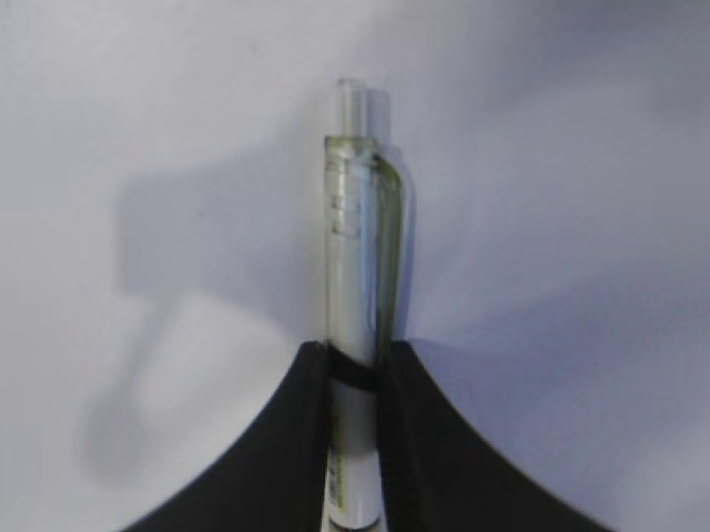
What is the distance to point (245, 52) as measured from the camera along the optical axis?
11.1cm

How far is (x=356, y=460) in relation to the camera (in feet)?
0.373

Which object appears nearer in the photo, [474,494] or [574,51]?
[474,494]

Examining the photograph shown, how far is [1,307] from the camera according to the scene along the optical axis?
0.126m

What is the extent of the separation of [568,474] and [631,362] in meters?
0.029

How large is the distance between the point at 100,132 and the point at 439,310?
3.21 inches

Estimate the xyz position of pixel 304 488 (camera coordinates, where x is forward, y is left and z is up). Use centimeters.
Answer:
(6.8, 0.7, -3.0)

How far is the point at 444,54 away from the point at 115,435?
4.44 inches

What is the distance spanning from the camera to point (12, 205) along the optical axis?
121mm

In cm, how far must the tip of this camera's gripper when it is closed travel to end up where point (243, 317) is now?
2.6

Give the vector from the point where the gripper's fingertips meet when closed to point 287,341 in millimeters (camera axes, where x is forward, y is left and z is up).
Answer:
(0, 14, 4)

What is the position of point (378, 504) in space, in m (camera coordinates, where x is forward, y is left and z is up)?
(0.119, -0.005, -0.057)

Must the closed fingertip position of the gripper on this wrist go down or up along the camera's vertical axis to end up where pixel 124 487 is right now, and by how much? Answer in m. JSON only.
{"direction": "down", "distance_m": 0.033}

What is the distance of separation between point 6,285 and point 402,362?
0.300 ft

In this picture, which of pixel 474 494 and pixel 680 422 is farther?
pixel 680 422

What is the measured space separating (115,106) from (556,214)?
3.70 inches

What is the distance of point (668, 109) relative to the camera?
10.6cm

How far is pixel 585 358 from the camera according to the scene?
117 millimetres

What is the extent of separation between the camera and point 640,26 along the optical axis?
0.104 metres

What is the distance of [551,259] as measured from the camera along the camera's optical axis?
113mm

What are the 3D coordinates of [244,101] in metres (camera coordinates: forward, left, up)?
(0.112, 0.023, 0.029)

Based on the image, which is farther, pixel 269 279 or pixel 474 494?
pixel 269 279

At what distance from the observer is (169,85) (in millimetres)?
113

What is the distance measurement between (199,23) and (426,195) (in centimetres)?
5.8

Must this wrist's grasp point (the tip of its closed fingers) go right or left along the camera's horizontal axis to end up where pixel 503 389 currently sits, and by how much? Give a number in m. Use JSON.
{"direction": "right", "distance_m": 0.033}
